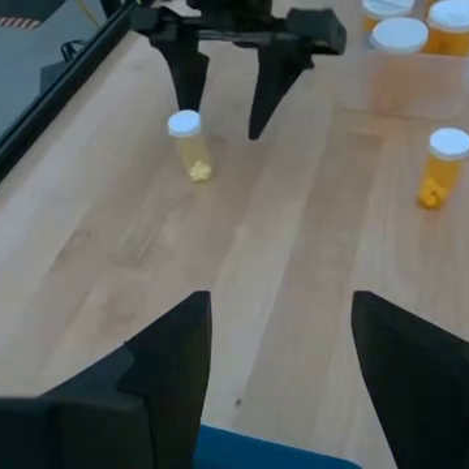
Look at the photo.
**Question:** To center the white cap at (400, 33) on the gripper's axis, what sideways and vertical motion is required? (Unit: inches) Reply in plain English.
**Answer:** Aligning the claw with the white cap at (400, 33) in gripper coordinates takes 4.6in right and 3.8in up.

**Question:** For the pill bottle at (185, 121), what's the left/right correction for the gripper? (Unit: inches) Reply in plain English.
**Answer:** I need to move sideways to line up with the pill bottle at (185, 121), and the move is 2.3in left.

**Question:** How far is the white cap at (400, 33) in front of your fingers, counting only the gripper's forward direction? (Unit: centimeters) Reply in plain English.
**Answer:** The axial distance from the jaws to the white cap at (400, 33) is 29.0cm.

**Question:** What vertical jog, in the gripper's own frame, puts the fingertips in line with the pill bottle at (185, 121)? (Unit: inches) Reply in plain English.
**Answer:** For the arm to point straight at the pill bottle at (185, 121), its up/down shift in the tool frame is 1.1in up.

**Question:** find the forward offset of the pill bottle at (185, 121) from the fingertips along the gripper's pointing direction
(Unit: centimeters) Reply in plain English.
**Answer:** The approach-axis offset between the TCP and the pill bottle at (185, 121) is 24.6cm.

